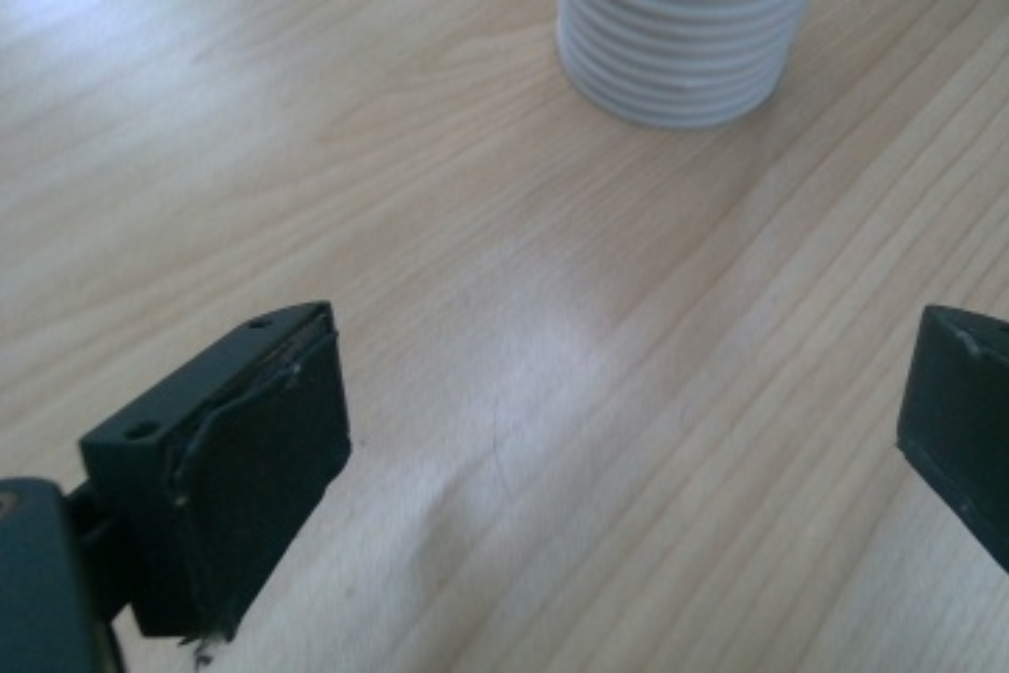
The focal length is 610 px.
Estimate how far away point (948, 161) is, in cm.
18.1
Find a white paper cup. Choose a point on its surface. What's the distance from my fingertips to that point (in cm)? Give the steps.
Where the fingertips would meet: pixel (640, 347), depth: about 11.2 cm
White paper cup: pixel (674, 63), depth: about 16.2 cm
Forward = object depth - fingertip depth = 16.2 - 11.2 = 5.0 cm
Right of the fingertips: about 1.4 cm
Down from the fingertips: about -7.5 cm
Total distance = sqrt(forward^2 + right^2 + down^2) = sqrt(5.0^2 + 1.4^2 + (-7.5)^2) = 9.1 cm
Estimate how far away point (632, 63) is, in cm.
16.6
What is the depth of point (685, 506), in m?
0.135
